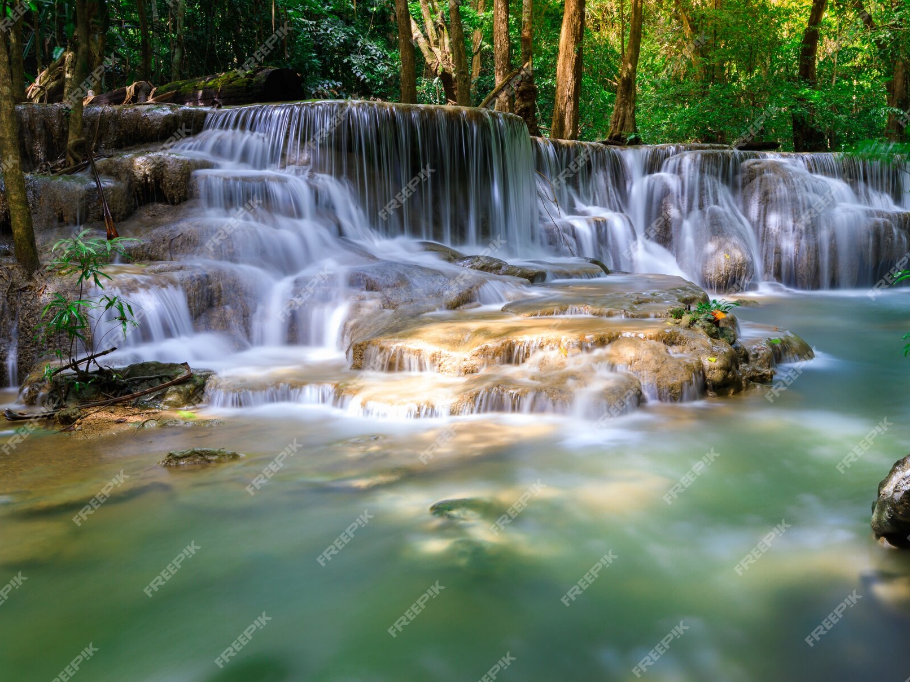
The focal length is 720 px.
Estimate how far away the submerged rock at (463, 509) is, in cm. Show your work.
Edges: (429, 511), (498, 511)
True size: about 38.4 cm
Size in the image = 498 - 429 = 69 px
Depth = focal length * true size / size in the image = 720 * 38.4 / 69 = 400.7 cm
